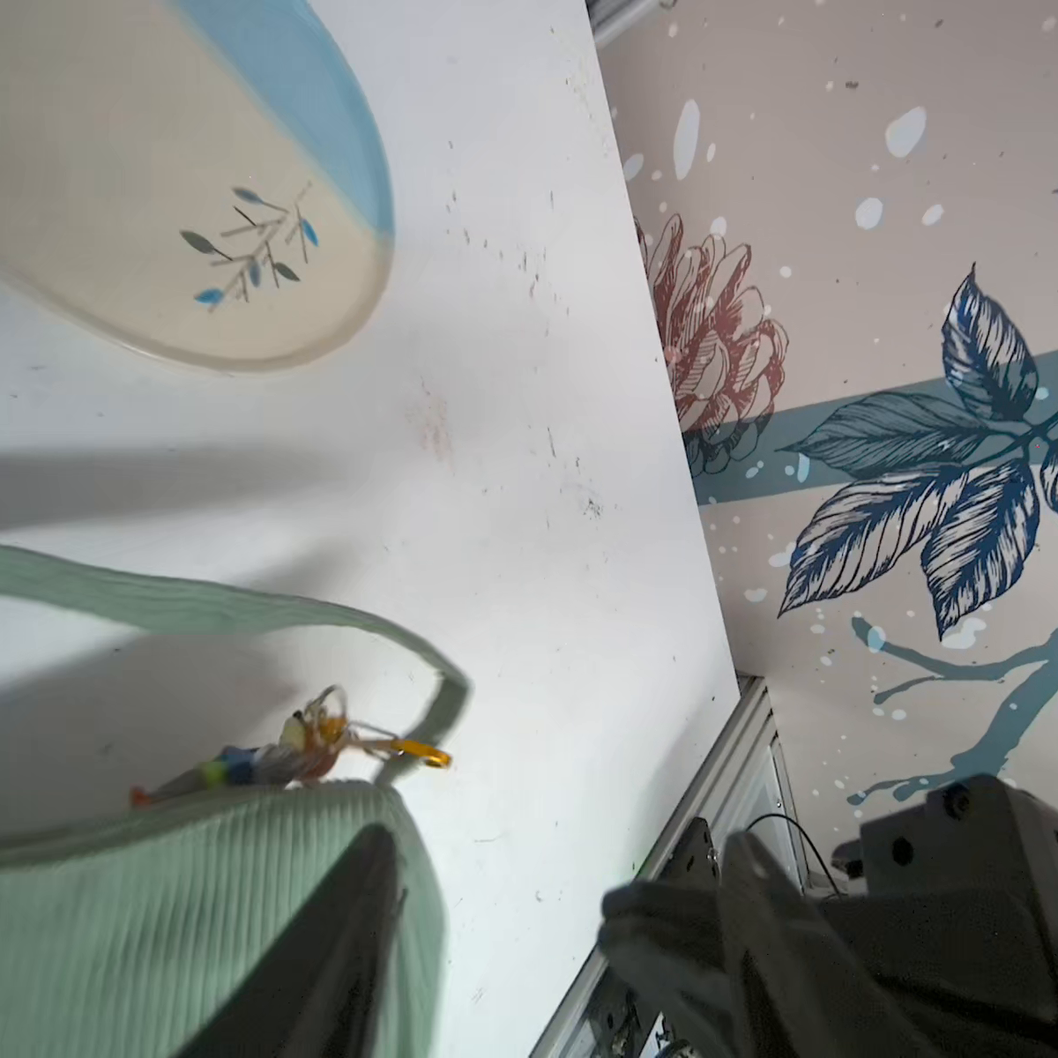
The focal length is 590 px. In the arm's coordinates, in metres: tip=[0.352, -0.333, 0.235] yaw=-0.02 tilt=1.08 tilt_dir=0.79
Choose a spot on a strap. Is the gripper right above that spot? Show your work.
Strap: pixel (212, 614)
Going straight down, the gripper lands at: (112, 743)
Error right in the image ≈ 0.030 m
Error up in the image ≈ 0.048 m
Image right, in the arm's axes = (cos(yaw), sin(yaw)) = (cos(-0.02), sin(-0.02)) = (1.000, -0.020)
Image up, in the arm's axes = (-sin(yaw), cos(yaw)) = (0.020, 1.000)
Move = error right × image right + error up × image up = 0.030 × (1.000, -0.020) + 0.048 × (0.020, 1.000) = (0.031, 0.047) m
New position = tip + move = (0.352, -0.333) + (0.031, 0.047) = (0.383, -0.286) m
Length of the move = √(0.031² + 0.047²) = 0.056 m
Lined up (within 0.02 m)? 0.056 ≥ 0.02, so no
